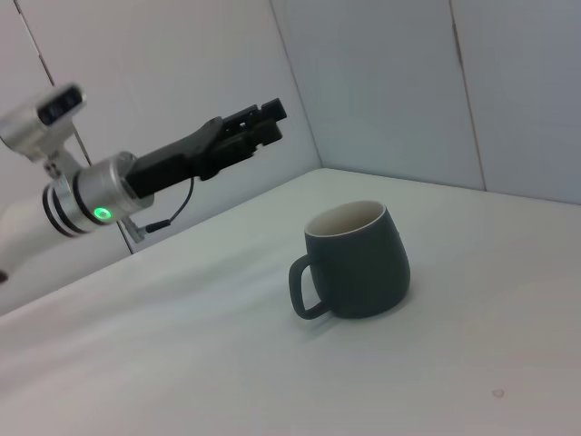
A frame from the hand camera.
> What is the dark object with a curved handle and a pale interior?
A mug.
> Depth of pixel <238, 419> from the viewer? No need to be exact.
43 cm
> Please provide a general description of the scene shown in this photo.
A dark mug with a light interior stands on a plain white surface, with pale panels behind it. To the left, a robotic arm with a black gripper and a small green light extends into view.
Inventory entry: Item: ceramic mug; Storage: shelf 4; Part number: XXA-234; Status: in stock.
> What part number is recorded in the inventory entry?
The recorded part number is XXA-234.
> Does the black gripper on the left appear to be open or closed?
The gripper appears to be closed, or very nearly so.
